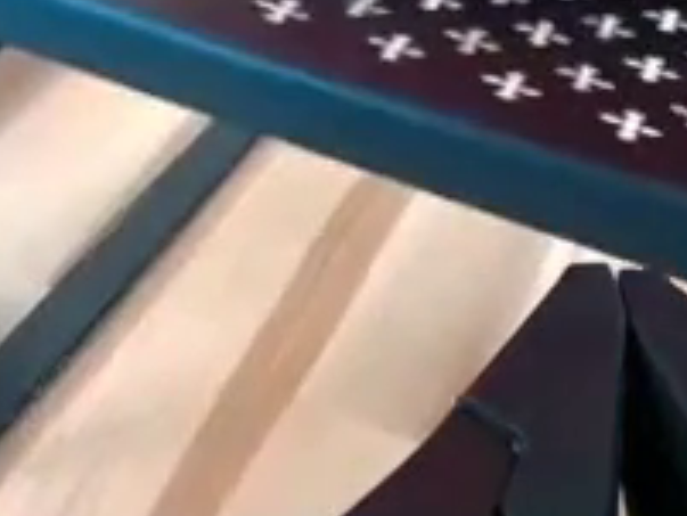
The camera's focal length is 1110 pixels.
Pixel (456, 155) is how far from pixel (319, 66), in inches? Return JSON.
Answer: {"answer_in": 0.8}
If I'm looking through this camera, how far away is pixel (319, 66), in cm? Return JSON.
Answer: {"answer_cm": 13.6}
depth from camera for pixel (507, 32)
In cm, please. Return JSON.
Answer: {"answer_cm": 14.7}
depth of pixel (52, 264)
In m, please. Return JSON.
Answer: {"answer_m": 0.299}
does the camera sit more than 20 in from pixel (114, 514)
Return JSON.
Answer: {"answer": false}
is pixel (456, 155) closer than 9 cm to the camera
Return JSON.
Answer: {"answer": false}
